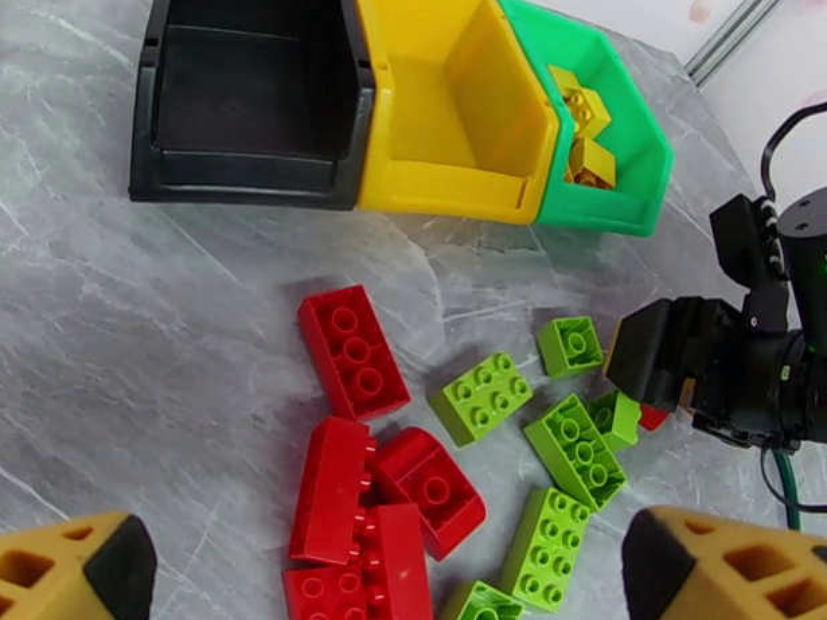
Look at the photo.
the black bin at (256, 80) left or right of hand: left
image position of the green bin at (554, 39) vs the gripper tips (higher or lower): higher
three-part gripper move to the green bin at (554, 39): 14 cm right, 6 cm up, 41 cm forward
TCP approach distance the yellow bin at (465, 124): 35 cm
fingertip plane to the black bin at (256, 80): 32 cm
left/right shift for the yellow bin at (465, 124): 5 cm right
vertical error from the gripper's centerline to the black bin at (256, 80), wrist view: 3 cm up
